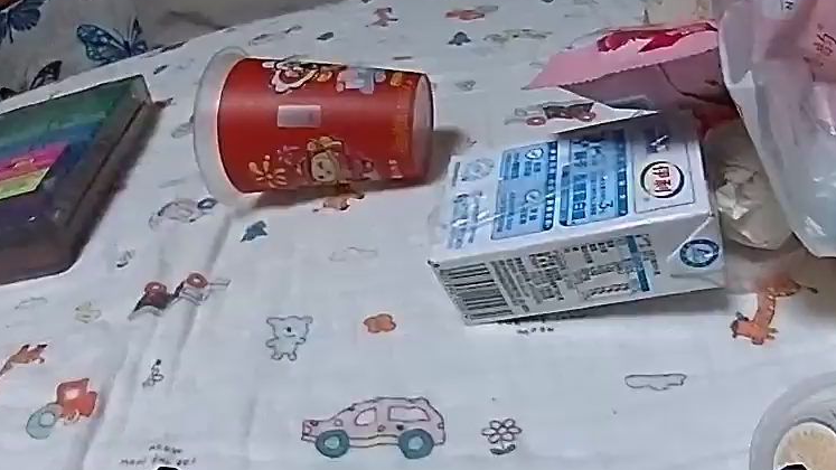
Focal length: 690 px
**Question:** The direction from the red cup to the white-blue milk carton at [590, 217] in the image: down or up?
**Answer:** Down.

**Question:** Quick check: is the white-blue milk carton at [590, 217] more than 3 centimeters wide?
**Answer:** Yep.

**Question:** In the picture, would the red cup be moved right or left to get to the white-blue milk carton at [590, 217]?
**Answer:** Right.

